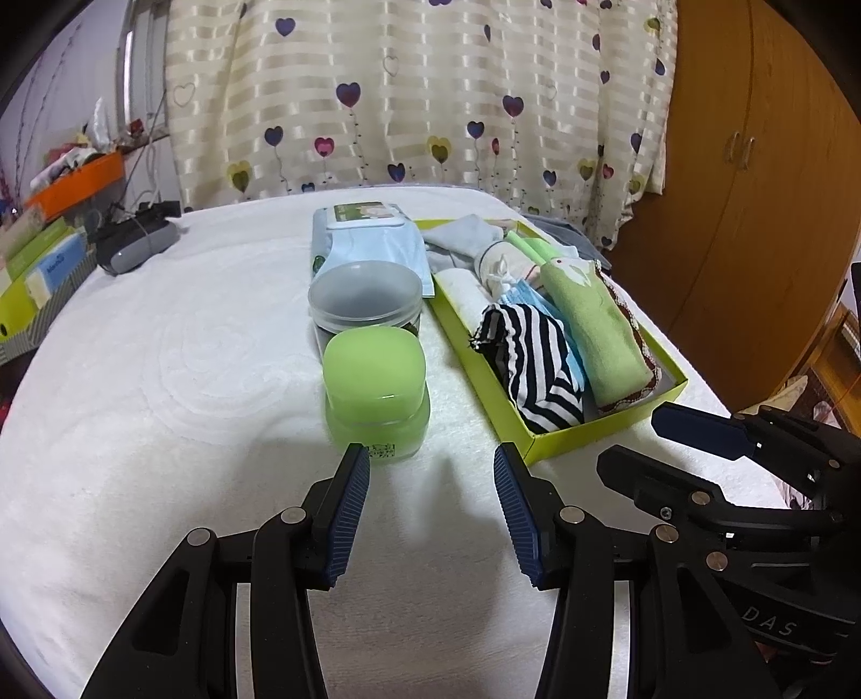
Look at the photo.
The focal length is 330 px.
Question: Set the gripper width for the green lid: how wide is it (centimeters)? Roughly is fine. Write numbers in words.
Answer: five centimetres

Question: From this vantage point, how far off is the green lid (centimeters)? Roughly is fine. Write numbers in words.
Answer: fifteen centimetres

